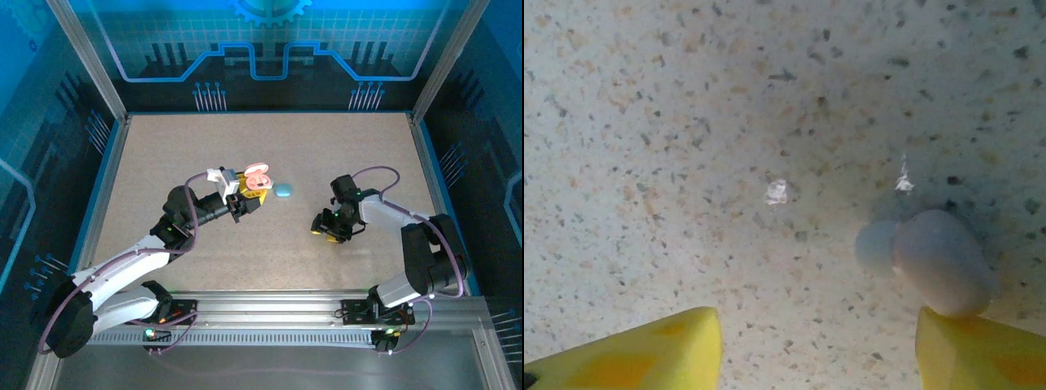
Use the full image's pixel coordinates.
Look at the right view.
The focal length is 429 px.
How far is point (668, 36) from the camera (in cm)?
8.7
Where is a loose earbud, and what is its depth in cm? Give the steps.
Pixel: (942, 261)
Edge pixels: (879, 222), (993, 293)
Span in pixels = √((993 − 879)² + (293 − 222)²) = 134 px
Physical span ≈ 2.5 cm
Depth = focal length × physical span / span in pixels = 429 × 2.5 / 134 = 8.0 cm
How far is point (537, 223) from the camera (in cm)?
13.9
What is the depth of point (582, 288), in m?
0.15
